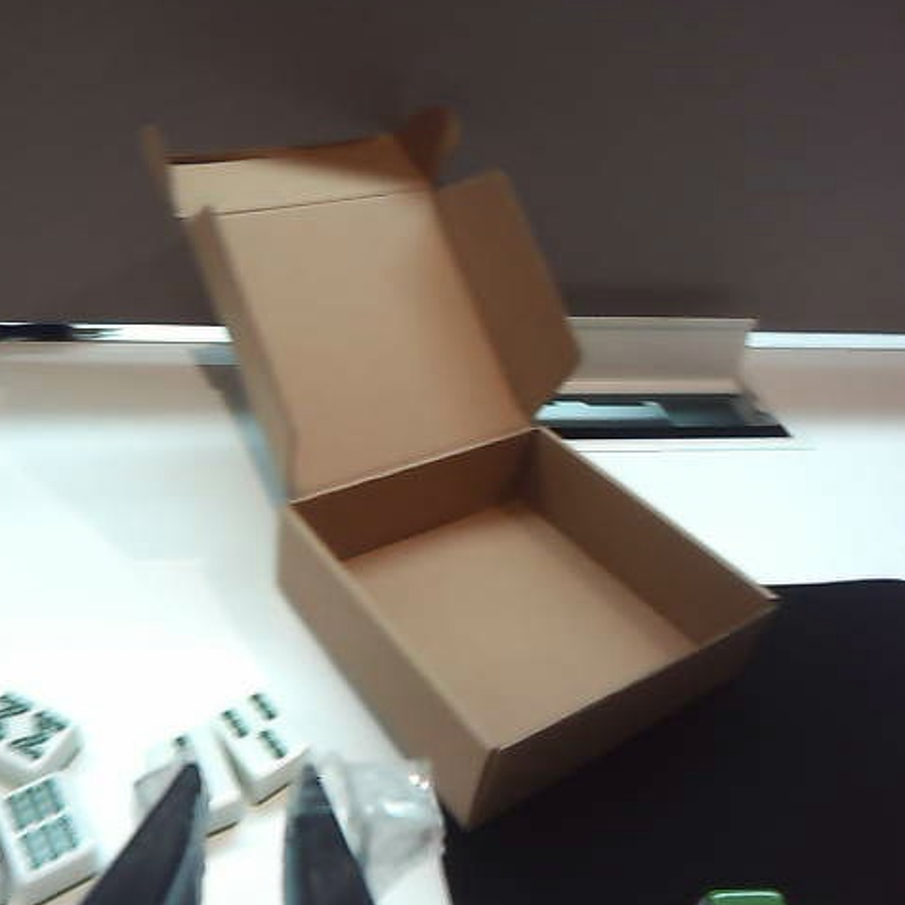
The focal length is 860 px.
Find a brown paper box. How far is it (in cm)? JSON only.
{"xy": [514, 611], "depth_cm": 52.0}
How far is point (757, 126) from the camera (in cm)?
67.0
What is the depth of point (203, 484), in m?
0.593
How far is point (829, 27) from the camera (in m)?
0.628
